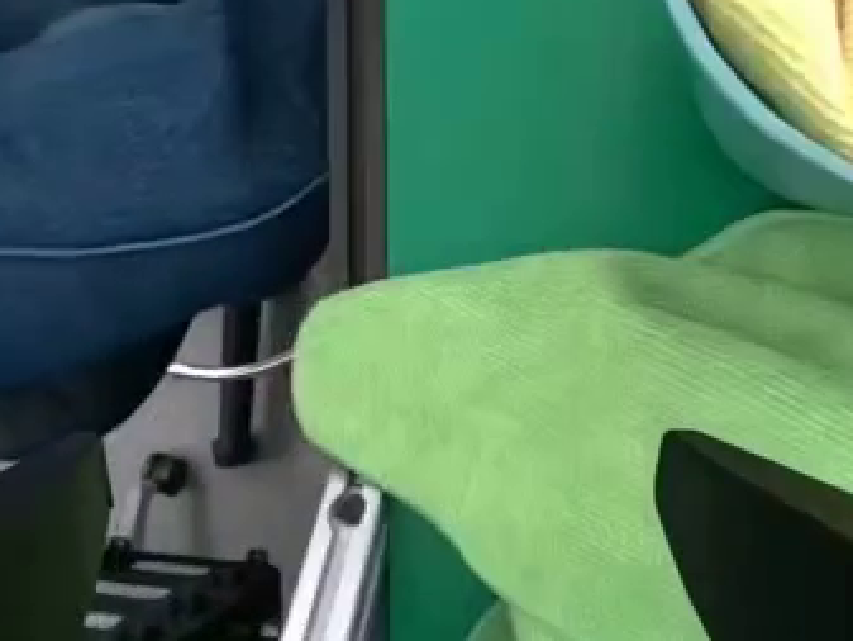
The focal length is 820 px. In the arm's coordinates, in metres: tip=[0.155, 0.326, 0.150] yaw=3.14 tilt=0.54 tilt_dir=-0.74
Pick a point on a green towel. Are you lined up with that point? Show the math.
Green towel: pixel (651, 406)
Where the gripper would land: (540, 399)
Error right in the image ~ 0.028 m
Error up in the image ~ -0.001 m
Image right, in the arm's axes = (cos(yaw), sin(yaw)) = (cos(3.14), sin(3.14)) = (-1.000, 0.002)
Image up, in the arm's axes = (-sin(yaw), cos(yaw)) = (-0.002, -1.000)
Move = error right * image right + error up * image up = 0.028 * (-1.000, 0.002) + (-0.001) * (-0.002, -1.000) = (-0.028, 0.001) m
Goal = tip + move = (0.155, 0.326) + (-0.028, 0.001) = (0.127, 0.327) m
Length of the move = sqrt((-0.028)**2 + 0.001**2) = 0.028 m
Lined up (within 0.02 m)? 0.028 >= 0.02, so no
